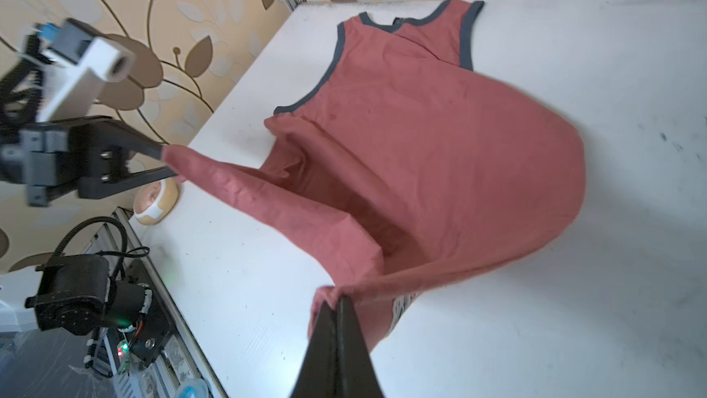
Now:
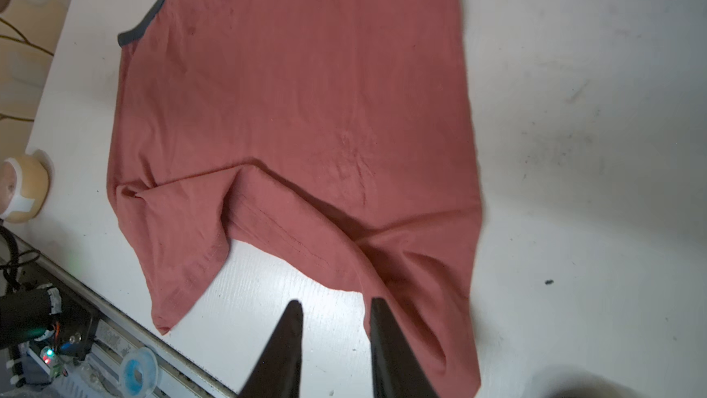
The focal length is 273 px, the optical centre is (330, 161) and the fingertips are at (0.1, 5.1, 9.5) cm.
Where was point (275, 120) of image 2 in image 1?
[394, 198]
